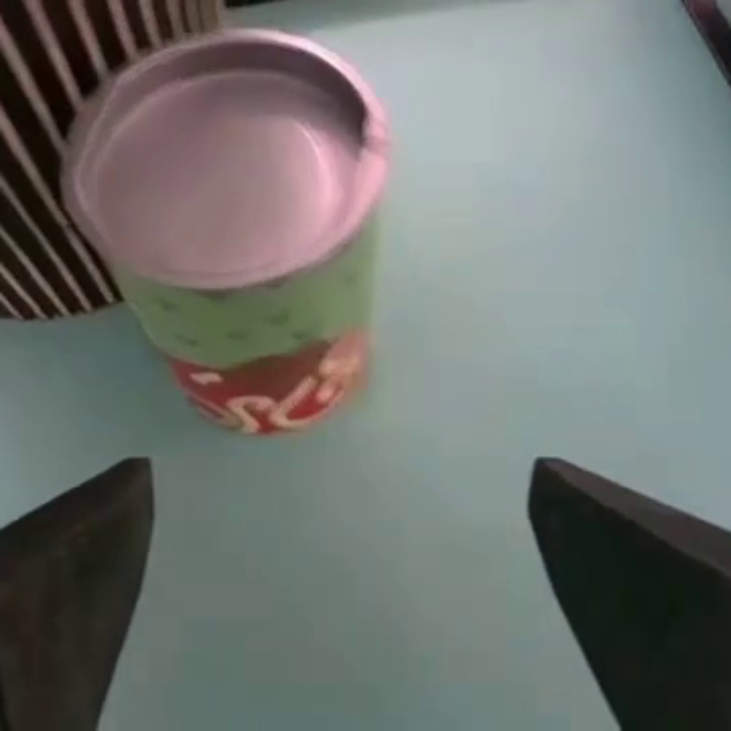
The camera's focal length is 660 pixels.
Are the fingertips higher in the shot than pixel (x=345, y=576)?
yes
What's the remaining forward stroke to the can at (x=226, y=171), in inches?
1.1 in
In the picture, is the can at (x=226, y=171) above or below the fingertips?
above
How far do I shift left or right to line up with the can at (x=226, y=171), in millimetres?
left 21 mm
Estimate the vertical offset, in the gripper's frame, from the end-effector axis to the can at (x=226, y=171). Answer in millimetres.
up 49 mm
